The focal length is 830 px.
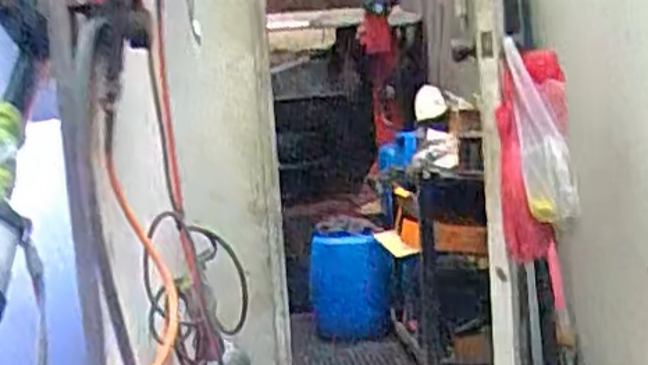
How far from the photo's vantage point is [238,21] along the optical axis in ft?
7.28

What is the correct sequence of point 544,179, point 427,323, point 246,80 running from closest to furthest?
point 544,179
point 246,80
point 427,323

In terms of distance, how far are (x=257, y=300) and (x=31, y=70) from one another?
5.342ft

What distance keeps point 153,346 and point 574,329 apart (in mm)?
1269

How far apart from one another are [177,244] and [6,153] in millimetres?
362

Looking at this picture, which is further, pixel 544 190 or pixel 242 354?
pixel 242 354

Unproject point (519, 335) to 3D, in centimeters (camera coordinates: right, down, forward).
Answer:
(49.9, 38.9, 213.9)

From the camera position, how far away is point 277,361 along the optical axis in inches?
97.04

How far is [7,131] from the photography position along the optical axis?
81.7cm

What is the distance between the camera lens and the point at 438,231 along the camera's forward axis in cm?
273.0

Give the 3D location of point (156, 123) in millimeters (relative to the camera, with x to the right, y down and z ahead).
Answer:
(-228, -80, 1126)

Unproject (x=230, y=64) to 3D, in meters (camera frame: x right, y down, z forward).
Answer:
(-0.252, -0.315, 2.226)

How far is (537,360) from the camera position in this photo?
2161mm

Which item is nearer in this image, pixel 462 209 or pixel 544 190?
pixel 544 190

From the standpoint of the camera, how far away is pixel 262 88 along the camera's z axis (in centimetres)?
225.8

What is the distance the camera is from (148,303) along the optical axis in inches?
42.37

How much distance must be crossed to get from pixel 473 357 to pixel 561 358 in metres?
0.49

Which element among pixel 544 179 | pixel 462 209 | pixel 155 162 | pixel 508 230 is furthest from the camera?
pixel 462 209

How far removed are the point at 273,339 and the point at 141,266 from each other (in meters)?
1.40

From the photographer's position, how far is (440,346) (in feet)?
8.89

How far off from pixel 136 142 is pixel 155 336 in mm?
270

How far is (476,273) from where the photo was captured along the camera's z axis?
256.2 centimetres
